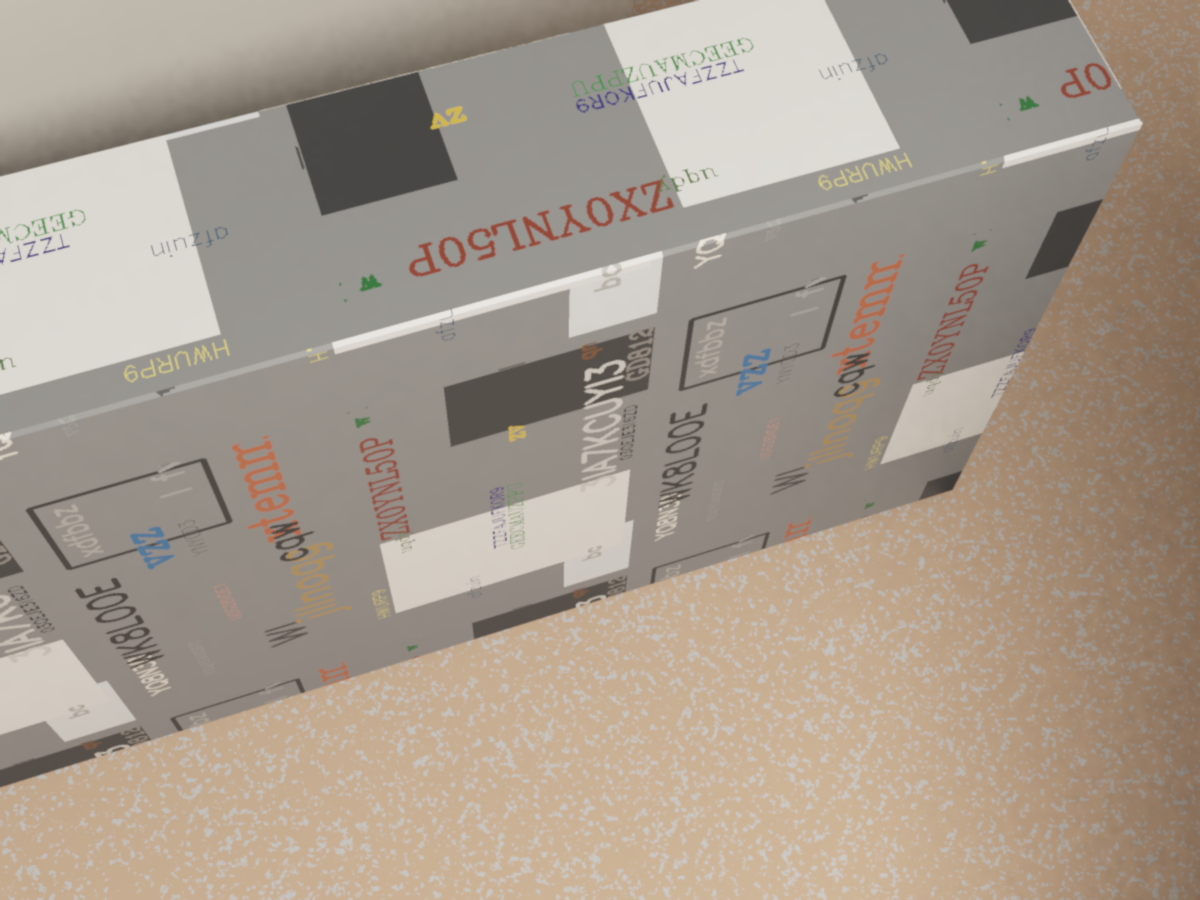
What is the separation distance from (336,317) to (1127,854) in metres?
0.267

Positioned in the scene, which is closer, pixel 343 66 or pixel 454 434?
pixel 454 434

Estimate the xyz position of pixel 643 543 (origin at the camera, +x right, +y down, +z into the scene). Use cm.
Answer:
(1.2, 2.5, 44.3)

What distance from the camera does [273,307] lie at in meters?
0.307

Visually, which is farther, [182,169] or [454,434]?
[454,434]

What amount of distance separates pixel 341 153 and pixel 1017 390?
10.07 inches

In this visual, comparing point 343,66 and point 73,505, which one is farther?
point 343,66

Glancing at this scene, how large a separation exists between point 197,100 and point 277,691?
16.1 cm

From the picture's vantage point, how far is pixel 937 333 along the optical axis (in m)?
0.387

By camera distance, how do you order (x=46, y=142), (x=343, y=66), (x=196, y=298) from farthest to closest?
(x=343, y=66), (x=46, y=142), (x=196, y=298)

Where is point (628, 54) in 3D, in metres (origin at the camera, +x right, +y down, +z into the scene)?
(0.006, -0.079, 0.335)

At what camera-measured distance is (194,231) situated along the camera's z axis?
0.314 m

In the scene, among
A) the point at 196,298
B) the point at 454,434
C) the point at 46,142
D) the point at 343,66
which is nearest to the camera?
the point at 196,298

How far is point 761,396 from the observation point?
1.264ft

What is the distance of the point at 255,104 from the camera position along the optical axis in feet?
1.539

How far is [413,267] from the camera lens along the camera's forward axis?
31.1cm

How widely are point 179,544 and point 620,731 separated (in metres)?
0.150

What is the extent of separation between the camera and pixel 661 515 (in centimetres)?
42.9

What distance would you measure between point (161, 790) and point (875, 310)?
22.8 cm

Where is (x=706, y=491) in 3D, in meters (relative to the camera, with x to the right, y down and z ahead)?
(0.027, 0.011, 0.425)

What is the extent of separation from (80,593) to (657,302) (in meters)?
0.139

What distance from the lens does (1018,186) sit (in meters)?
0.337

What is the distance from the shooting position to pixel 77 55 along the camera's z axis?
41.2 cm
